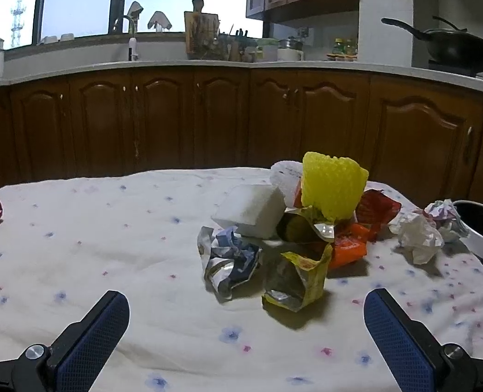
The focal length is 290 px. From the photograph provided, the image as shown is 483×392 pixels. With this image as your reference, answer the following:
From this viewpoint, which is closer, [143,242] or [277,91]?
[143,242]

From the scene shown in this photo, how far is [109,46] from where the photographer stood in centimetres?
166.2

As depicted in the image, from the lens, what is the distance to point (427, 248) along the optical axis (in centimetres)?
27.4

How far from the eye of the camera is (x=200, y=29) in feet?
5.751

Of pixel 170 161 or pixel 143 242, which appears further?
pixel 170 161

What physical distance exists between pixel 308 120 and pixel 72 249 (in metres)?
1.144

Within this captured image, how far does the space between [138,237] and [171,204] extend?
97 millimetres

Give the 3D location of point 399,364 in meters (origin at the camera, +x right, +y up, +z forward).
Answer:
(0.050, -0.053, 0.069)

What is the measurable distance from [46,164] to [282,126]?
1281 millimetres

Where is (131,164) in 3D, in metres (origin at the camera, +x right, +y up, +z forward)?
(-0.616, 0.183, 1.514)

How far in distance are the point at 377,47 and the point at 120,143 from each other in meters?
1.411

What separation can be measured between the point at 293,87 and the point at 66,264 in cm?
126.5

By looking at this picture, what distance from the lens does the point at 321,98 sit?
1132 millimetres

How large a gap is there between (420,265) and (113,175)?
1531mm

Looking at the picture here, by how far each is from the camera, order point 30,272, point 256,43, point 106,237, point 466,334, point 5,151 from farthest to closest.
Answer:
point 256,43 > point 5,151 > point 106,237 > point 30,272 > point 466,334

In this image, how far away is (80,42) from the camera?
156.7cm

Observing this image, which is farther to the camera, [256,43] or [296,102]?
[256,43]

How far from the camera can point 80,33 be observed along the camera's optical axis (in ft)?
5.315

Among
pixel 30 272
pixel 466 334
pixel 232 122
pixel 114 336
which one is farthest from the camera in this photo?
pixel 232 122

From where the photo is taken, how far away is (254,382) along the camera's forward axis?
0.162 meters

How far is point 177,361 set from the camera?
0.579ft

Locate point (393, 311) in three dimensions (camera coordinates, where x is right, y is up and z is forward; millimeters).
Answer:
(52, -39, 81)

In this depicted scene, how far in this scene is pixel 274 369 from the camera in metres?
0.174
